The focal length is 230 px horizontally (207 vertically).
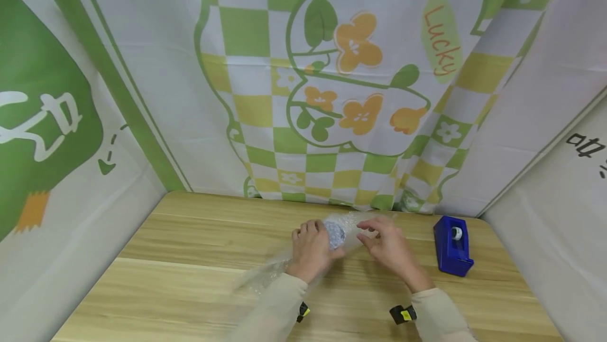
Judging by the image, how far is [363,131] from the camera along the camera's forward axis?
48.3cm

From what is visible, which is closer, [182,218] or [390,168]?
[390,168]

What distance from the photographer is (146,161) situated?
619mm

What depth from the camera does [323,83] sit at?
0.412 meters

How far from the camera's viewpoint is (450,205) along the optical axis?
75.2 centimetres

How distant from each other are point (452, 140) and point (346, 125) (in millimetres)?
266

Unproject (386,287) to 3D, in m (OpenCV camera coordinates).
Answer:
(0.173, 0.298, 0.534)

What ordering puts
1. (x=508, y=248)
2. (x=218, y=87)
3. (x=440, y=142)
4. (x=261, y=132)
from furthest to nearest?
(x=508, y=248)
(x=440, y=142)
(x=261, y=132)
(x=218, y=87)

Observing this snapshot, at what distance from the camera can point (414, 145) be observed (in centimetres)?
60.3

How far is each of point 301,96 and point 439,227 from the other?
1.807 feet

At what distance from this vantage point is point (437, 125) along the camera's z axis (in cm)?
54.8

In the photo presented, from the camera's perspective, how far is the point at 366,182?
0.615 metres

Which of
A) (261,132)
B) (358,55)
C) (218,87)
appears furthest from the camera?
(261,132)

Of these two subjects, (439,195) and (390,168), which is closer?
(390,168)

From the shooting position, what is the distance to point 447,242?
1.952ft

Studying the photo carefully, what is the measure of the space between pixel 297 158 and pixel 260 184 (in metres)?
0.186

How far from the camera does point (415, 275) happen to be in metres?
0.400

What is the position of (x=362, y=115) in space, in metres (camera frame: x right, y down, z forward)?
(0.100, -0.118, 0.453)

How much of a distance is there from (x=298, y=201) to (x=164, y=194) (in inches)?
16.11

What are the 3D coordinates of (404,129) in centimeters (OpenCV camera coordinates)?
(19.7, -9.6, 49.1)

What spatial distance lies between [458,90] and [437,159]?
0.185m

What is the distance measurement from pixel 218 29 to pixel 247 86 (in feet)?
0.329

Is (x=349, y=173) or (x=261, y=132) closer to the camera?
(x=261, y=132)
